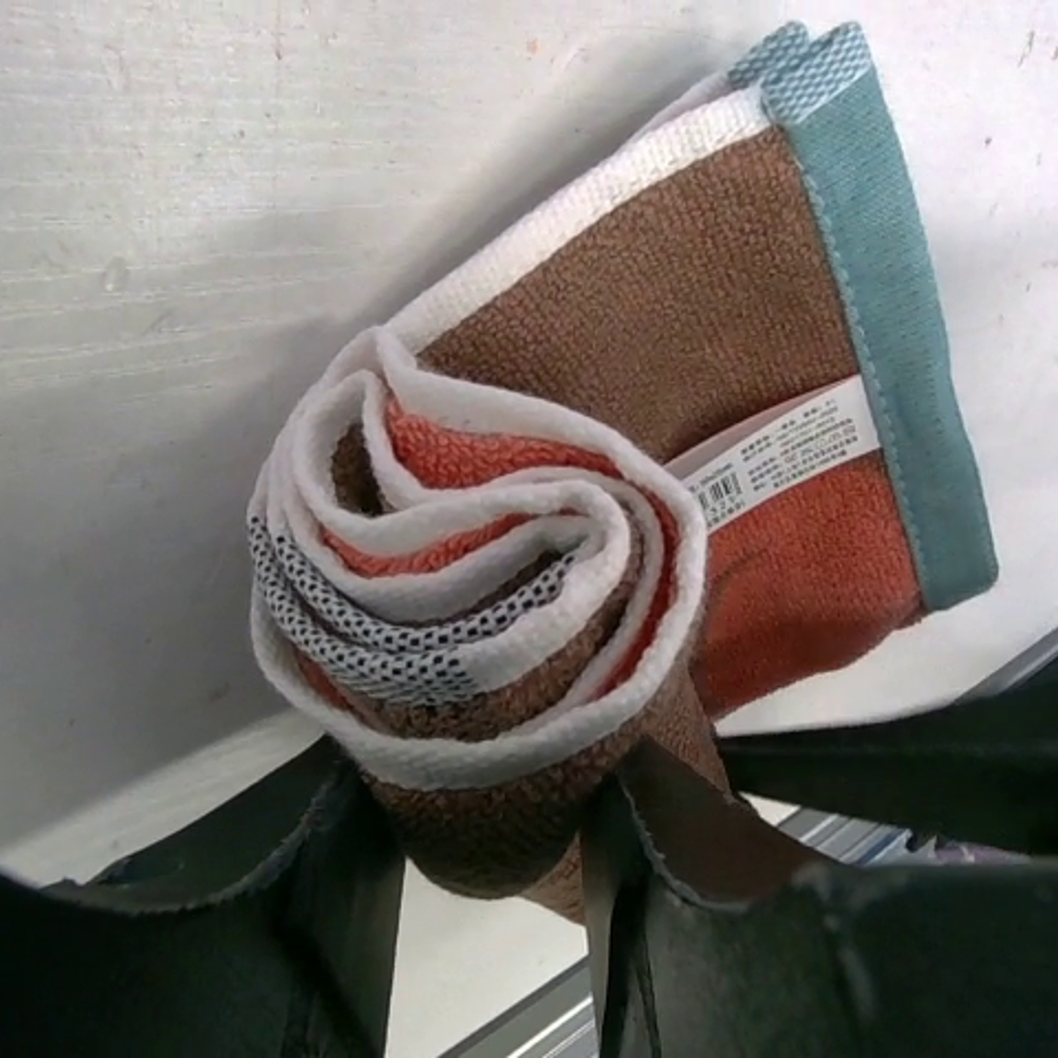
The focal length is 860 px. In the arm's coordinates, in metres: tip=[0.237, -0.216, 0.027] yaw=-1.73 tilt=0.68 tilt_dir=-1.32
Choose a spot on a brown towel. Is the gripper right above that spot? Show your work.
Brown towel: at (554, 552)
Where the gripper would land: (437, 617)
Gap right in the picture ≈ -0.007 m, ignoring height (the point only appears right of the landing spot because of the viewpoint)
Gap up in the picture ≈ 0.043 m
Picture right, in the arm's axes = (cos(yaw), sin(yaw)) = (cos(-1.73), sin(-1.73)) = (-0.159, -0.987)
Picture up, in the arm's axes = (-sin(yaw), cos(yaw)) = (0.987, -0.159)
Move = gap right × picture right + gap up × picture up = -0.007 × (-0.159, -0.987) + 0.043 × (0.987, -0.159) = (0.044, 0.000) m
New position = tip + move = (0.237, -0.216) + (0.044, 0.000) = (0.281, -0.216) m
Length of the move = √(0.044² + 0.000²) = 0.044 m
Lined up (within 0.02 m)? 0.044 ≥ 0.02, so no
